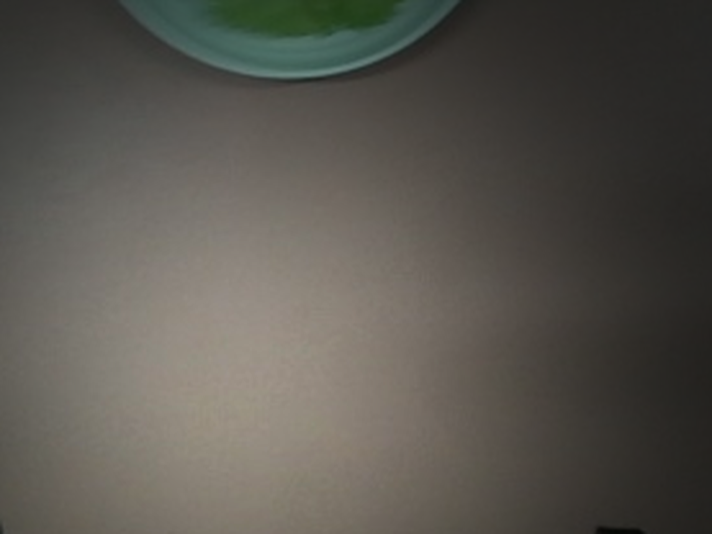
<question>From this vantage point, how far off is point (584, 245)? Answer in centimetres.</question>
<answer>Roughly 48.9 cm</answer>
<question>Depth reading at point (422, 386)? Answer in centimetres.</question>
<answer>Roughly 49.4 cm</answer>
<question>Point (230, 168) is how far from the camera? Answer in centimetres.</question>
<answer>Roughly 48.3 cm</answer>
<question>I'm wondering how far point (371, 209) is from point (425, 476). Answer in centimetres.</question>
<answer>Roughly 13.5 cm</answer>
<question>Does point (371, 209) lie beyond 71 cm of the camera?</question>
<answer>No</answer>
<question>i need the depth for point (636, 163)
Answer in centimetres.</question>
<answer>Roughly 48.5 cm</answer>
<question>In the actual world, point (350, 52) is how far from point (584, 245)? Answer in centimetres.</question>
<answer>Roughly 14.8 cm</answer>
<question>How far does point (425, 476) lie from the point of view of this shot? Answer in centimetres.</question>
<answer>Roughly 49.9 cm</answer>
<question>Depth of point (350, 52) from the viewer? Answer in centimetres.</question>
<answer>Roughly 46.7 cm</answer>
